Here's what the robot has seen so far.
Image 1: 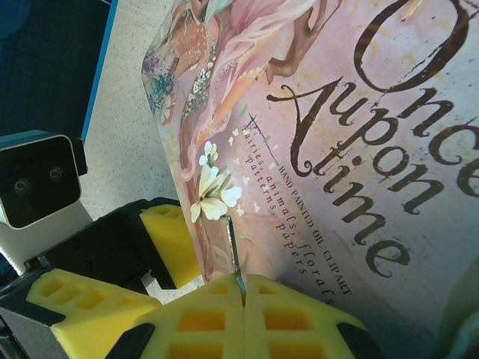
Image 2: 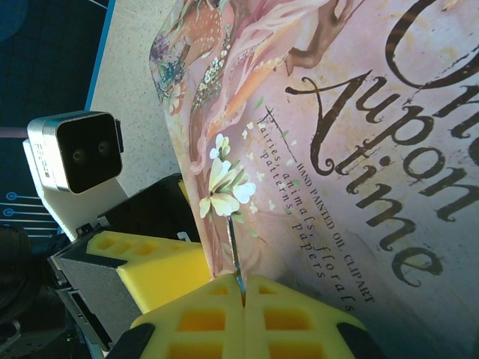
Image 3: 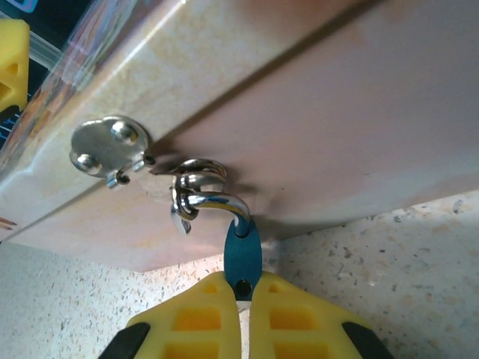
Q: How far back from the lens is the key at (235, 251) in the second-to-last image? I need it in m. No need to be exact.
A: 0.11 m from the camera.
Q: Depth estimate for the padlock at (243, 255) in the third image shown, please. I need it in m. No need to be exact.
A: I'd estimate 0.10 m.
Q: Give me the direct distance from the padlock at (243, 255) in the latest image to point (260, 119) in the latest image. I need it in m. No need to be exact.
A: That's roughly 0.05 m.
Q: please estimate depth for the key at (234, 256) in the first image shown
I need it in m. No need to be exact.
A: Roughly 0.11 m.
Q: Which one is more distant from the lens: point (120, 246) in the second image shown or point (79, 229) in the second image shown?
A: It would be point (79, 229) in the second image shown.
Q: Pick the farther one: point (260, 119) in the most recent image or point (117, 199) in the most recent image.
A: Point (117, 199) in the most recent image is further away.
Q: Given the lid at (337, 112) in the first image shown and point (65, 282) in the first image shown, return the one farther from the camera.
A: Point (65, 282) in the first image shown.
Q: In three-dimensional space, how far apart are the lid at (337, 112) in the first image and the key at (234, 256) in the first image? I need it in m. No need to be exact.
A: Best guess: 0.06 m.
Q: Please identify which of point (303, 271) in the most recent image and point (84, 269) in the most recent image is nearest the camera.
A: Point (303, 271) in the most recent image is closer.
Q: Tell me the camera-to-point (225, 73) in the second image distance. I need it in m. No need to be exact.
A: Its depth is about 0.13 m.
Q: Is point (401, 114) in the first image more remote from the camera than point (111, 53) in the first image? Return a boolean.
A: false
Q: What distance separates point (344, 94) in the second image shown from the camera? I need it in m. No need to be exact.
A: I'd say 0.09 m.
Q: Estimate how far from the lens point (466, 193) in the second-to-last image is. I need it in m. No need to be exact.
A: Its depth is about 0.06 m.
